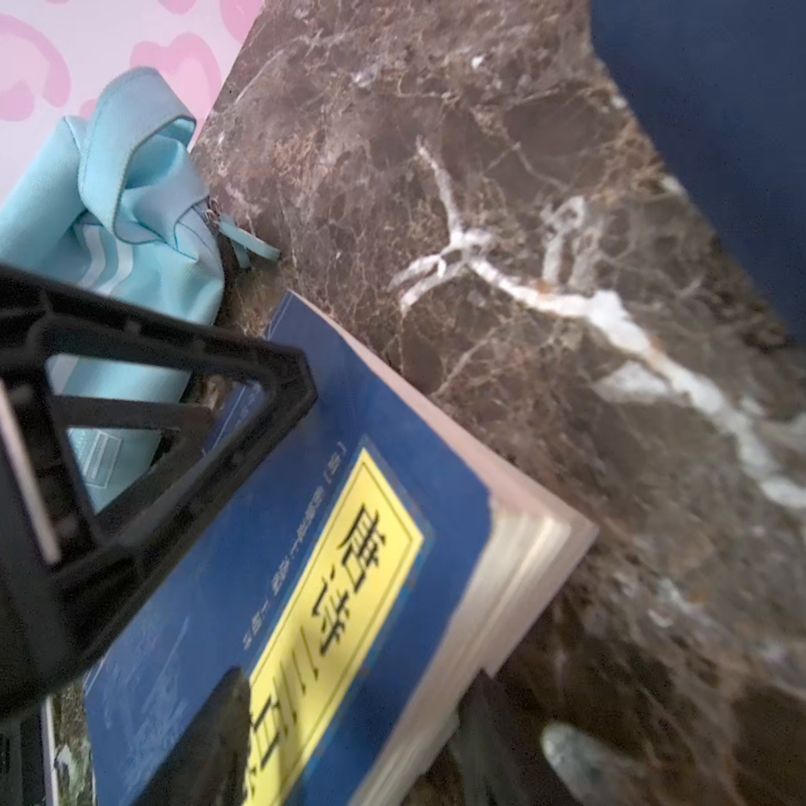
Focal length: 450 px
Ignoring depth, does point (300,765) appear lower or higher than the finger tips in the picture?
Lower.
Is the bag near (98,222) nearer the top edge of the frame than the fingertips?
Yes.
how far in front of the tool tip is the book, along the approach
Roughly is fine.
Roughly 1 cm.
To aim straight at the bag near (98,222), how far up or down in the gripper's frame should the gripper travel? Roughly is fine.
7 cm up.
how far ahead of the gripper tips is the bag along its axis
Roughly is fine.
Roughly 14 cm.
